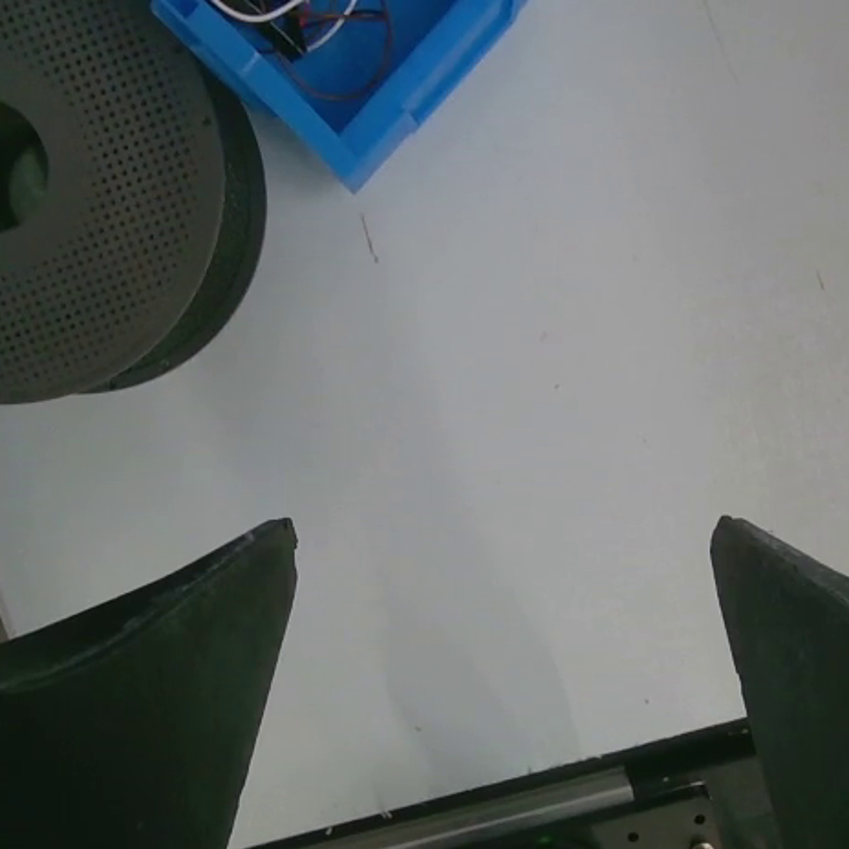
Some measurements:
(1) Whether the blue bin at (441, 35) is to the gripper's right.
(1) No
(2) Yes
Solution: (1)
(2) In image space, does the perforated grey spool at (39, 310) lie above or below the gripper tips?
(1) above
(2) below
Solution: (1)
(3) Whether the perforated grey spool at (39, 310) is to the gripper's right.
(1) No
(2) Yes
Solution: (1)
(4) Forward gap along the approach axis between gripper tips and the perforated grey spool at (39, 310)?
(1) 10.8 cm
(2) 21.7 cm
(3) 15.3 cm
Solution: (3)
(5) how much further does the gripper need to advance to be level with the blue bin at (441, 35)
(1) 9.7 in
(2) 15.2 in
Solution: (1)
